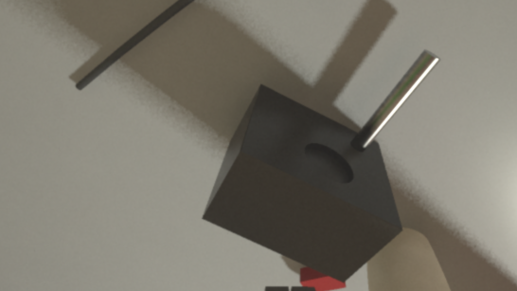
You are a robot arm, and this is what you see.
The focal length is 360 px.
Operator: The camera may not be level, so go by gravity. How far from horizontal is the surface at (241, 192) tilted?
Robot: Roughly 0 deg.
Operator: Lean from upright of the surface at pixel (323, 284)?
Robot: Roughly 90 deg.
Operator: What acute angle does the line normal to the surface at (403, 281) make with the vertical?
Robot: Roughly 89 deg.
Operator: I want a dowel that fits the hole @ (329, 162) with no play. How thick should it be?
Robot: Roughly 3.1 centimeters.
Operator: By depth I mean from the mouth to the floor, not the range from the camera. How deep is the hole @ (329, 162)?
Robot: Roughly 0.4 centimeters.
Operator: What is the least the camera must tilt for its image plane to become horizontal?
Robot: Roughly 34 deg.
